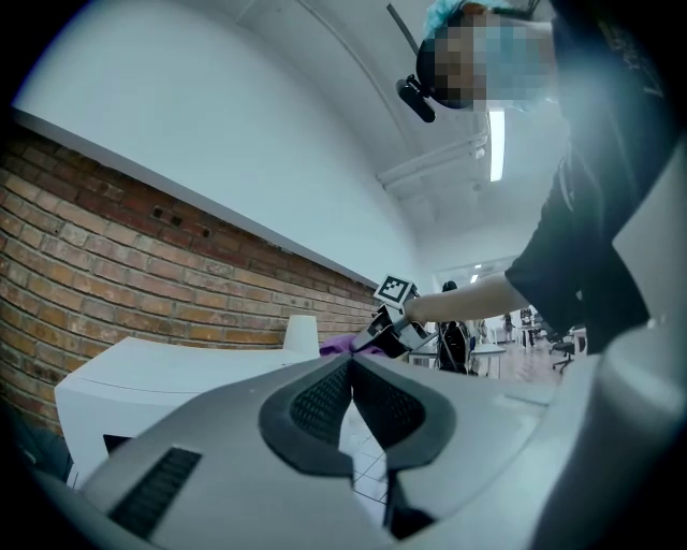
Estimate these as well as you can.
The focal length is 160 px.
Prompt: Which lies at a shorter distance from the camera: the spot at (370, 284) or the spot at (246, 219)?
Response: The spot at (246, 219).

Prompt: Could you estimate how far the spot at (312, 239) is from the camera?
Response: 0.77 m.

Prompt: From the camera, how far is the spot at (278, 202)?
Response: 0.63 m.

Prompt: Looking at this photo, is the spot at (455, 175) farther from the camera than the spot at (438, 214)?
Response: No.

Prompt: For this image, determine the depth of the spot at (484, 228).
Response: 2.39 m.

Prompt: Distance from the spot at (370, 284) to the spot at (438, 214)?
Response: 2.51 m.

